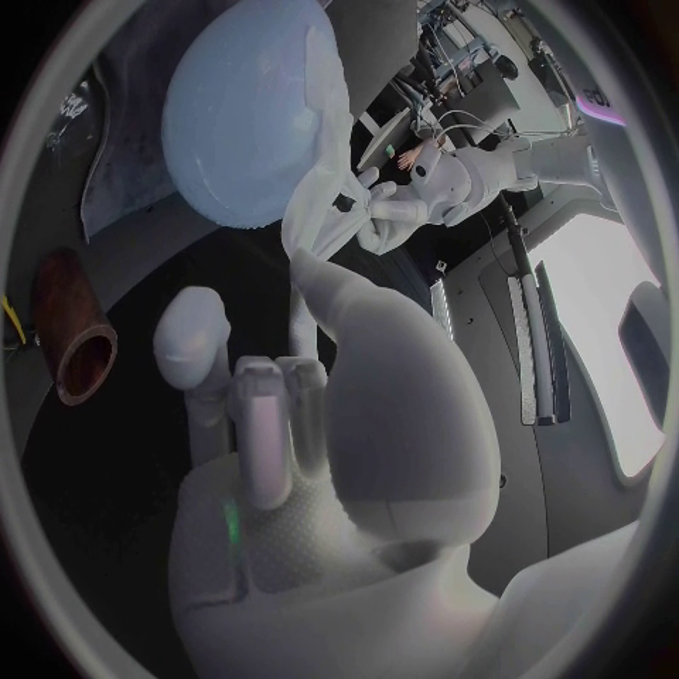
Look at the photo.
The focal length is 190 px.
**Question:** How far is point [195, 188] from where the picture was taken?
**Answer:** 12.7 cm.

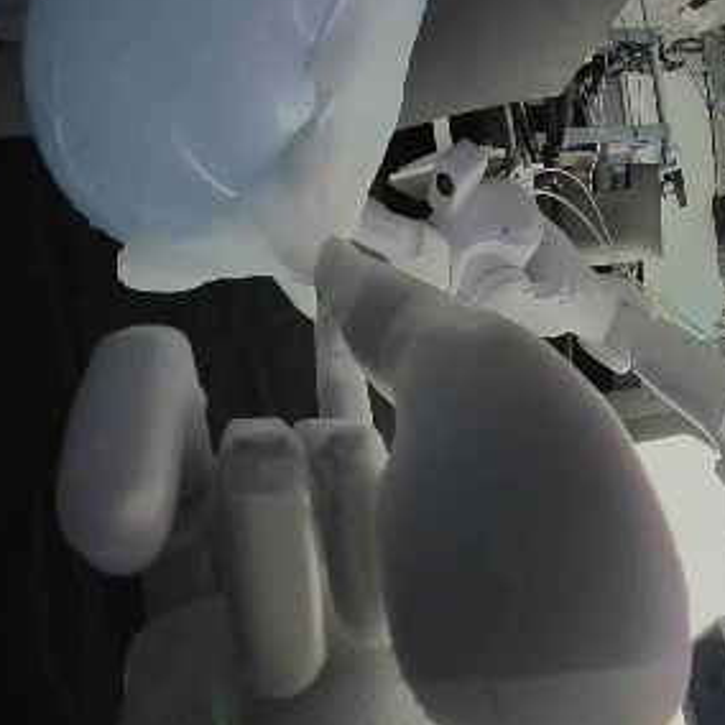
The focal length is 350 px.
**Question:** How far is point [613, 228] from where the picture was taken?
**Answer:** 111.6 cm.

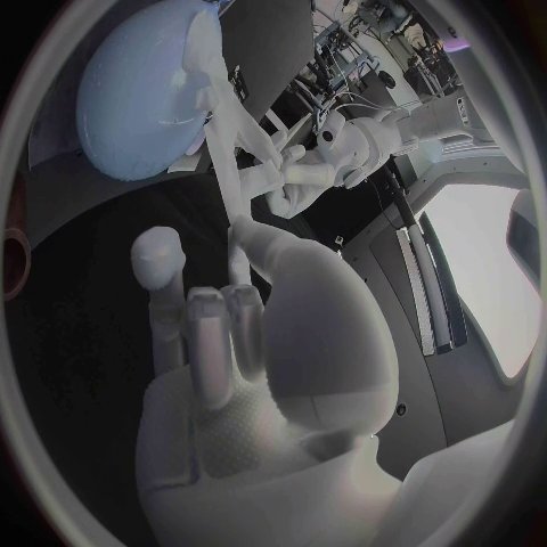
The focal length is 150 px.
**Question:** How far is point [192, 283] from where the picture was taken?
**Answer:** 62.2 cm.

